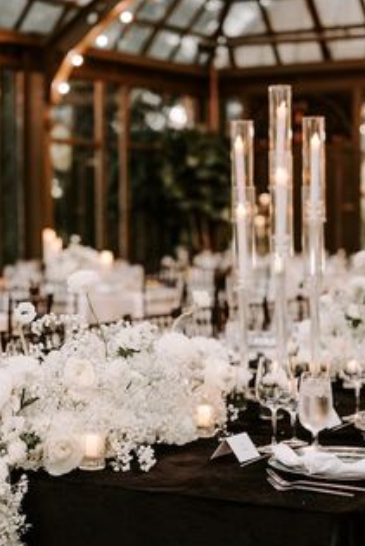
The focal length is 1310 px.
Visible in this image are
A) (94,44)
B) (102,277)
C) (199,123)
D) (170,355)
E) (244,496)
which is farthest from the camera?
(199,123)

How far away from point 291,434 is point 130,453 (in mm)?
649

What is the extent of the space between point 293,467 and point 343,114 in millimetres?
14054

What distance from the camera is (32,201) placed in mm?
14211

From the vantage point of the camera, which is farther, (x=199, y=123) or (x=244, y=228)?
(x=199, y=123)

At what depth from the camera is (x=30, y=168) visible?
46.7ft

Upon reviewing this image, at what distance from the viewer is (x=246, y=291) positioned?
416 centimetres

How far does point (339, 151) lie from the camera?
17108mm

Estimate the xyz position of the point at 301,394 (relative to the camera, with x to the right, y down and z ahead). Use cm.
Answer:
(32, 33, 356)

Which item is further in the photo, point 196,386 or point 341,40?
point 341,40

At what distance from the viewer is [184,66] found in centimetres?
1724

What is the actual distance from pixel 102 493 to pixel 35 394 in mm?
325

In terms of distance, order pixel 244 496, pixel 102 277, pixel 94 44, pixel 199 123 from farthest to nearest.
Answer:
1. pixel 199 123
2. pixel 94 44
3. pixel 102 277
4. pixel 244 496

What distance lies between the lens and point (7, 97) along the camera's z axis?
14.1m

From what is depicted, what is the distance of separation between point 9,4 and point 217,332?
20.6ft

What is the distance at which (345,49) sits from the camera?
667 inches

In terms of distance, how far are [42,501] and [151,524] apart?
0.33m

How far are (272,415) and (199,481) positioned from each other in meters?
0.72

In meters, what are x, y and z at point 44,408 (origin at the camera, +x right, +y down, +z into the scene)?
(-0.36, 0.36, 3.43)

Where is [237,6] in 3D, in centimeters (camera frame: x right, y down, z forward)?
(73, -351, 1725)

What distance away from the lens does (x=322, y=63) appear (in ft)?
56.0

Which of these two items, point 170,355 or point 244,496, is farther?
point 170,355

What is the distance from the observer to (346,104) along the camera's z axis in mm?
17059
